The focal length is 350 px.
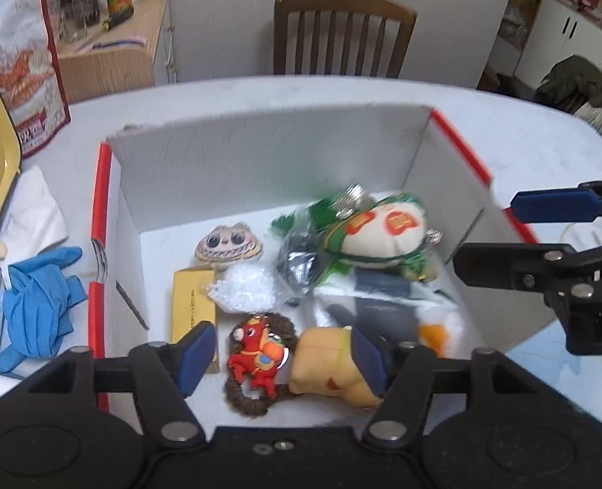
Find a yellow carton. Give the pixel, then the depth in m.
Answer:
[193,308], 0.228 m

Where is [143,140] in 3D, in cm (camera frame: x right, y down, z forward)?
(-11.3, -7.5, 23.0)

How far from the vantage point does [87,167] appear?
0.344 metres

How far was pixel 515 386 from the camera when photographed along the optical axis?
0.074 m

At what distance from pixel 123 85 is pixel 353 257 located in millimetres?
442

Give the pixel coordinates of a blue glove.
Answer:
[37, 303]

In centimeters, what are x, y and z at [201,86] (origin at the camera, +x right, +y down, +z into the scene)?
(-14.1, -22.7, 45.7)

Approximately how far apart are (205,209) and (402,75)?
1.224 meters

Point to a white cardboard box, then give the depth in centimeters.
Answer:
[269,160], 28.5 centimeters

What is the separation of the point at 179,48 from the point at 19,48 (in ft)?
2.614

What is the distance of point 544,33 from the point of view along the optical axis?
1.785 metres

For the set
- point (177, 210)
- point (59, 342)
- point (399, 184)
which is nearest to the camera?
point (59, 342)

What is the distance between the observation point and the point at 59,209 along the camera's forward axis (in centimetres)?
29.9

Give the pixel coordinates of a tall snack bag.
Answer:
(9, 57)

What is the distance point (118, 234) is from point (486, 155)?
0.463 m

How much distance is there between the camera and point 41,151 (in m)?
0.355

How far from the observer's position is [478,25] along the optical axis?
108.6cm

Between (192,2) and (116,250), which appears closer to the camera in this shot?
(116,250)

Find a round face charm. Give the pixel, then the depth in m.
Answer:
(228,244), 0.261 m

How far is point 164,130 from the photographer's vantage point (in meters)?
0.231

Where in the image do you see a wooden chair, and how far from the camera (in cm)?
(344, 1), 85.2 cm

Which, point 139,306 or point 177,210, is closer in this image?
point 139,306

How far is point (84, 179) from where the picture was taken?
33.3 centimetres
